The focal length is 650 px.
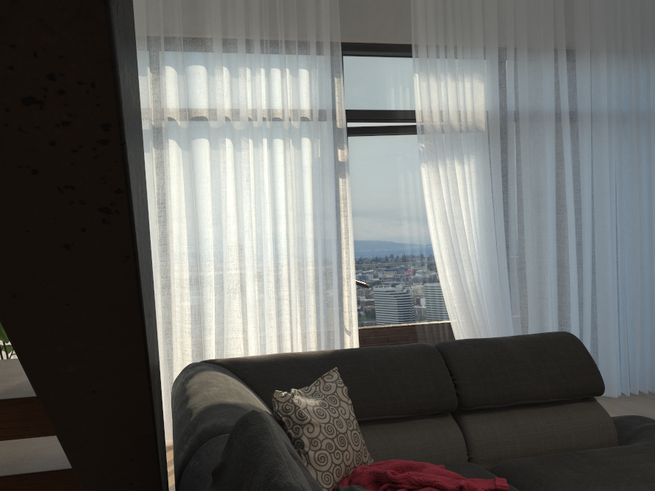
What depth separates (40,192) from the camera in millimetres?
355

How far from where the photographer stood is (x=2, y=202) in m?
0.36

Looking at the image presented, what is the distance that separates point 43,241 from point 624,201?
4.91 metres

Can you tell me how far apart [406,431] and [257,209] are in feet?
6.38

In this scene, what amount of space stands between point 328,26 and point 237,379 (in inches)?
101

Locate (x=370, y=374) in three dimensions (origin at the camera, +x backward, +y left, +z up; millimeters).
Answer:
(-2491, -163, -495)

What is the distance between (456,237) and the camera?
4.18 m

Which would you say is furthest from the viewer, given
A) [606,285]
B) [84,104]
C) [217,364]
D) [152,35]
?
[606,285]

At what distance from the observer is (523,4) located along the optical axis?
4382 mm

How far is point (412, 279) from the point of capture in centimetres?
467

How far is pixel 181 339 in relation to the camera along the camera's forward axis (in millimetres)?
3917

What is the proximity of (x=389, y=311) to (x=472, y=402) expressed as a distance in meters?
2.15

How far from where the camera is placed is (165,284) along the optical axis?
152 inches

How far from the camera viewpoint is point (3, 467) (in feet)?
3.39

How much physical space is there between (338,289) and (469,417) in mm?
1812

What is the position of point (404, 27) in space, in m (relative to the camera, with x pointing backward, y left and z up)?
(-4.38, -0.51, 1.45)

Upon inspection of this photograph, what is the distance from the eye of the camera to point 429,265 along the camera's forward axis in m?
4.68

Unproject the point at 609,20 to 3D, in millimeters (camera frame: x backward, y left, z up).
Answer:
(-4585, -1951, 1552)

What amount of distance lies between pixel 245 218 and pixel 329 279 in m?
0.65

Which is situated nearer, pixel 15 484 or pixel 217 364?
pixel 15 484

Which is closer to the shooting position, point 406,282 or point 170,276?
point 170,276

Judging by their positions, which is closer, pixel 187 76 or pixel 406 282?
pixel 187 76

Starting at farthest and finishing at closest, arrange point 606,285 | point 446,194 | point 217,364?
1. point 606,285
2. point 446,194
3. point 217,364
